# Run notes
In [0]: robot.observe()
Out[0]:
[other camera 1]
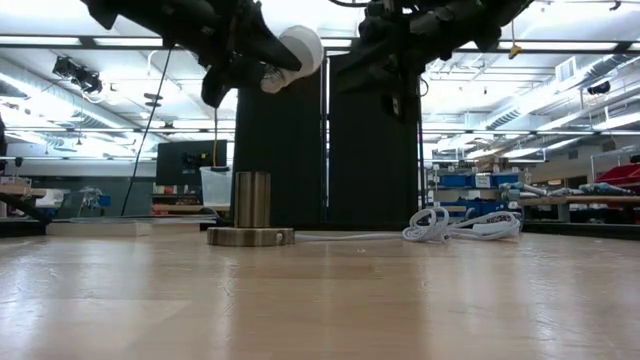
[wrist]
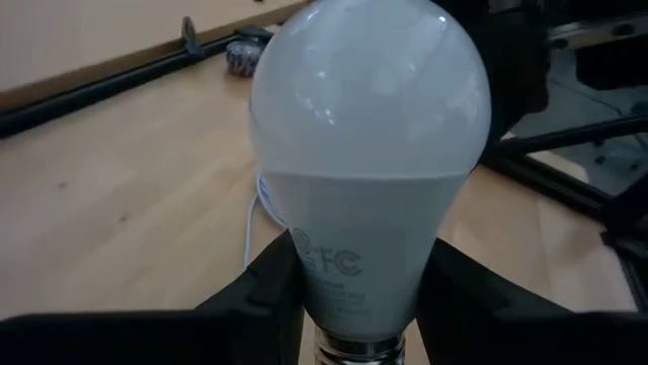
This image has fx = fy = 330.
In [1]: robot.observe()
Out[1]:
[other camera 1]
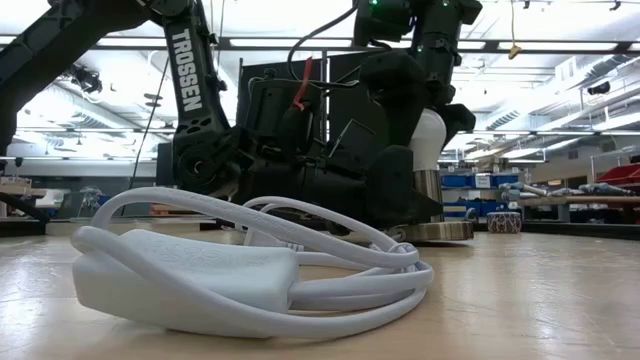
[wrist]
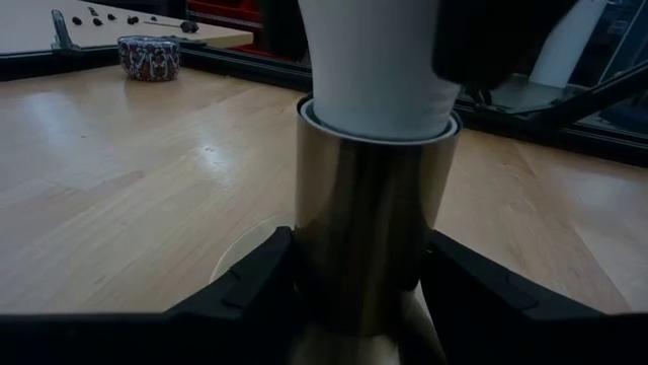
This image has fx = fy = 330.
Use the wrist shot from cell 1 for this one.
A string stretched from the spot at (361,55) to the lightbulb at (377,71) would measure 4 millimetres.
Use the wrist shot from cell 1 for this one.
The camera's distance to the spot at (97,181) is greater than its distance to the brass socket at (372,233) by 105 millimetres.
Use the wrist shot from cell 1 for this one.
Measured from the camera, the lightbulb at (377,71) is 61 millimetres away.
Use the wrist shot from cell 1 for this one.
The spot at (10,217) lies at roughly 149 millimetres from the camera.
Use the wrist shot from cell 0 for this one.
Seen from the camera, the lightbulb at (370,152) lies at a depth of 60 millimetres.
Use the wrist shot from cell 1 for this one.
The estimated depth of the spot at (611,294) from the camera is 163 millimetres.
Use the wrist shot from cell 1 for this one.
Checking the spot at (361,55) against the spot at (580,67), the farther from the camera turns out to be the spot at (580,67).
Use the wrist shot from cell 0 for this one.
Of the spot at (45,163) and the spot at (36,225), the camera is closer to the spot at (36,225).
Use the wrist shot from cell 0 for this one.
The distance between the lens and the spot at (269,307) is 59 millimetres.
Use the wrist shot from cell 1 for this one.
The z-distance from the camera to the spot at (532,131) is 354 millimetres.
